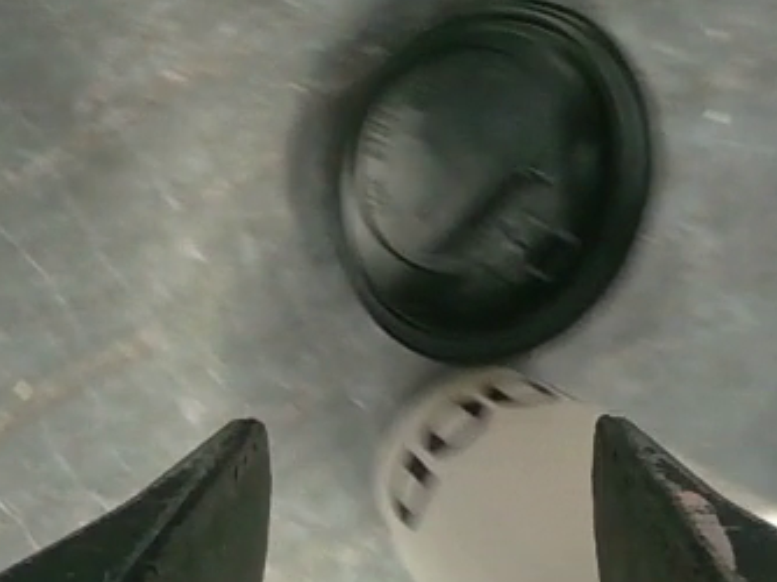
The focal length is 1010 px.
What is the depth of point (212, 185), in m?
0.23
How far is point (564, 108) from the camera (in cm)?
26.6
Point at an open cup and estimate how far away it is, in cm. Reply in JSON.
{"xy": [531, 573], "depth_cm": 21.2}
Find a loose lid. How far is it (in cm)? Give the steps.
Position in the image: (496, 175)
Edge pixels: (363, 306), (620, 50)
Size in pixels = sqrt((620 - 363)^2 + (306 - 50)^2) = 363 px
Actual size ≈ 9.4 cm
Depth = focal length * actual size / size in pixels = 1010 * 9.4 / 363 = 26.2 cm
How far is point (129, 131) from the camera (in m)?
0.22
